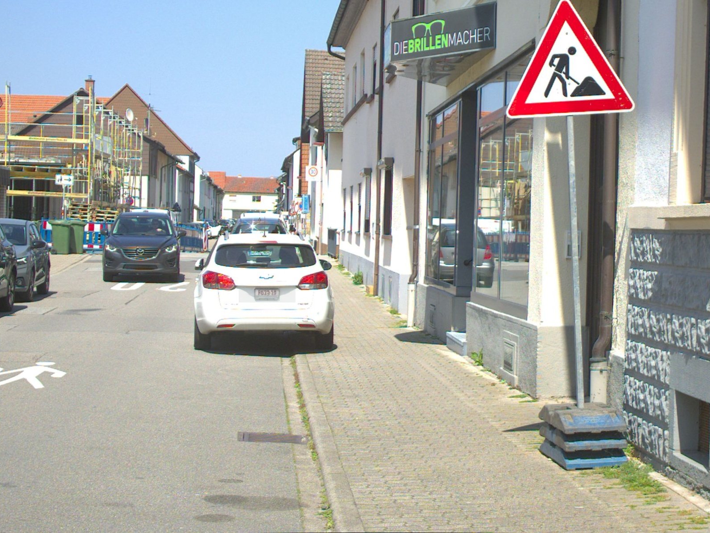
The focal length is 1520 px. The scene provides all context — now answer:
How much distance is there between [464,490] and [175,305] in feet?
64.1

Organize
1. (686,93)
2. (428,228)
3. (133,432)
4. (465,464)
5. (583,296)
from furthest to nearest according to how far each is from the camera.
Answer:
(428,228), (583,296), (133,432), (465,464), (686,93)

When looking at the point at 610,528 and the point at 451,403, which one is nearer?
the point at 610,528

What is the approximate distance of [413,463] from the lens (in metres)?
10.3

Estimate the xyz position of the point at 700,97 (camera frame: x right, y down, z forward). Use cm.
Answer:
(203, -99, 893)

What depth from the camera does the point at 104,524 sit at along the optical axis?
803 cm

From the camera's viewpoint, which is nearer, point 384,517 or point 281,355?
point 384,517

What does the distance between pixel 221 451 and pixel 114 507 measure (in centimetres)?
236

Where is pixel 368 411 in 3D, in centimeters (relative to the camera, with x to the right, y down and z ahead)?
(12, 124, 1311)

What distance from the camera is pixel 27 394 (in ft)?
46.0

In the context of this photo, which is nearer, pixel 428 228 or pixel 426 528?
pixel 426 528

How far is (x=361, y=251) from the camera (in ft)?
145

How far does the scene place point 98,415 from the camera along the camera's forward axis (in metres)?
12.6

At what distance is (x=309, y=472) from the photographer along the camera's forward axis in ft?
33.3

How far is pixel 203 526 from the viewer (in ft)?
26.7

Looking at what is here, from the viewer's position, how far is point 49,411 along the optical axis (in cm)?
1281

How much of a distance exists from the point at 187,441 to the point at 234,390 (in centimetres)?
371

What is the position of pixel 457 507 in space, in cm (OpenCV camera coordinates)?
(58, 135, 860)

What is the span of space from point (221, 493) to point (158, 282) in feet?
89.8

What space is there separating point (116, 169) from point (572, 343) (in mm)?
56024

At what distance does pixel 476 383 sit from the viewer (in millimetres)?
15139

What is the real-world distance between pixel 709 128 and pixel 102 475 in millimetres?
4291

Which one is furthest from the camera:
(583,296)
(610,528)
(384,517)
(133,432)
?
(583,296)
